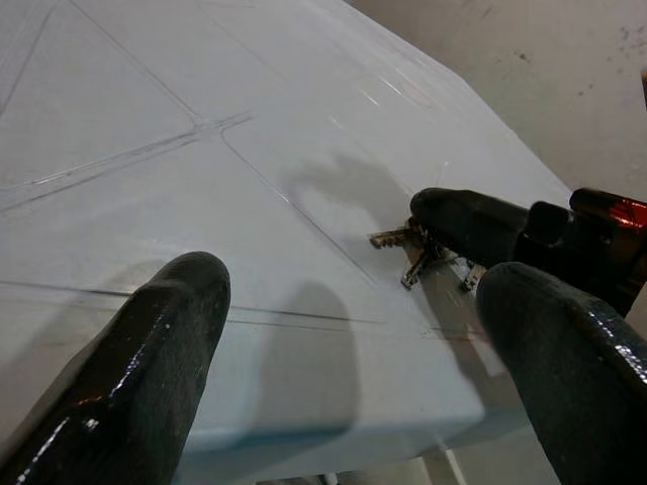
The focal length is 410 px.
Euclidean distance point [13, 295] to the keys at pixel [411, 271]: 15.1 centimeters.
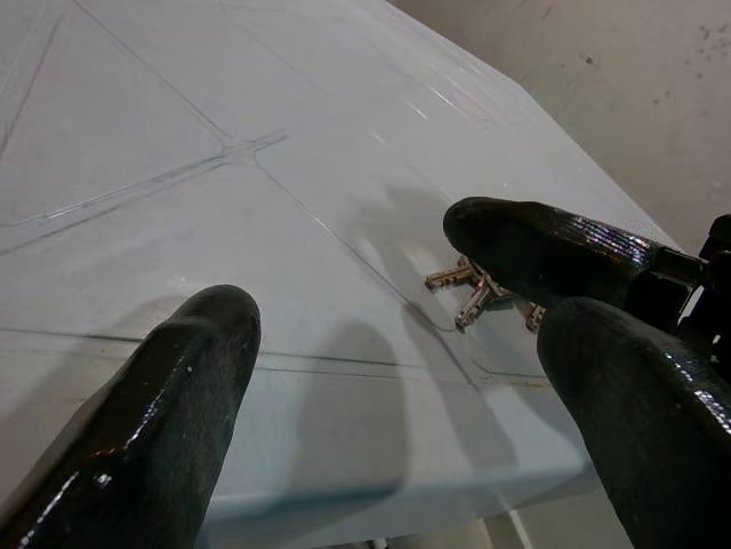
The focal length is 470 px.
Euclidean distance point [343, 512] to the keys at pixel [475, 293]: 11.3 centimeters.
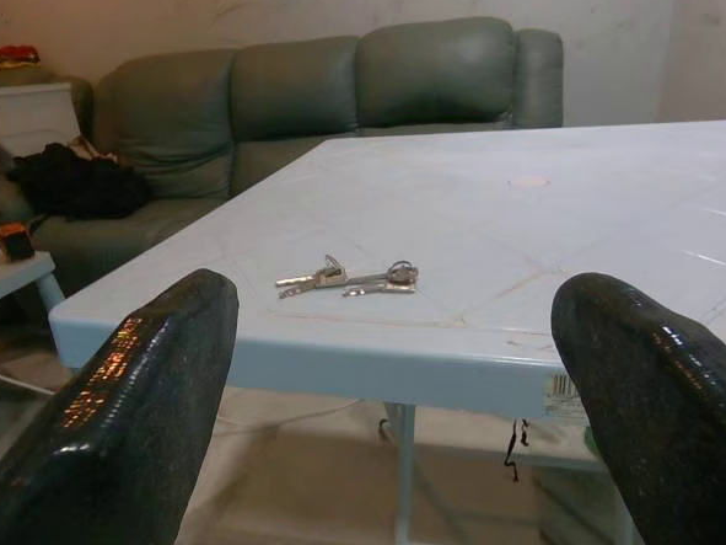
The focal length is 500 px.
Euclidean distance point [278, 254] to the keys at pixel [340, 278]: 10.1 centimeters.
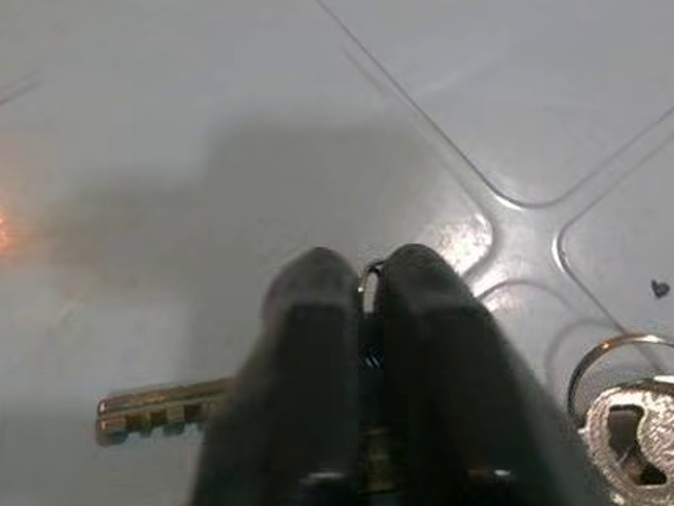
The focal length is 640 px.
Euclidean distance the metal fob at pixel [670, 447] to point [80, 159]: 13.0 centimeters.
